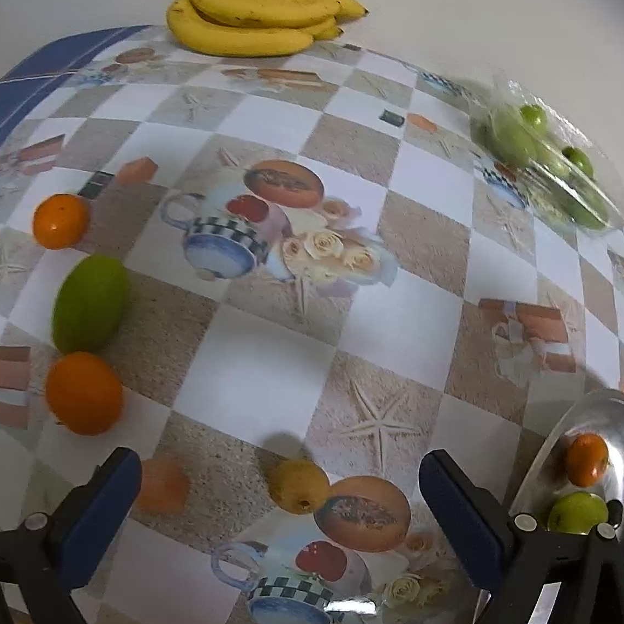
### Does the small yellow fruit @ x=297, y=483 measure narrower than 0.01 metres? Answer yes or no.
No.

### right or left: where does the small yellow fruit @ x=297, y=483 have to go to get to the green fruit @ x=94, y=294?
left

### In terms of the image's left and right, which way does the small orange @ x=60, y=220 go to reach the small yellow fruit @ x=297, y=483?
right

